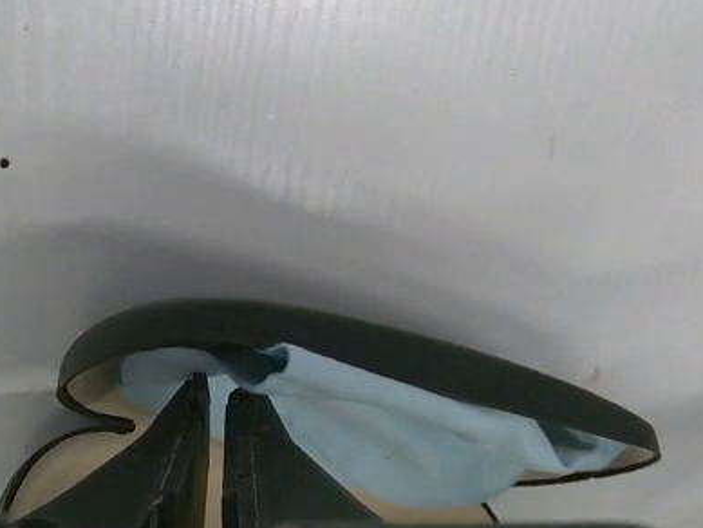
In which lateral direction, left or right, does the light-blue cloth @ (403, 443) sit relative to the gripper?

right

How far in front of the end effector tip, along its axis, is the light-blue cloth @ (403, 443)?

0.8 centimeters

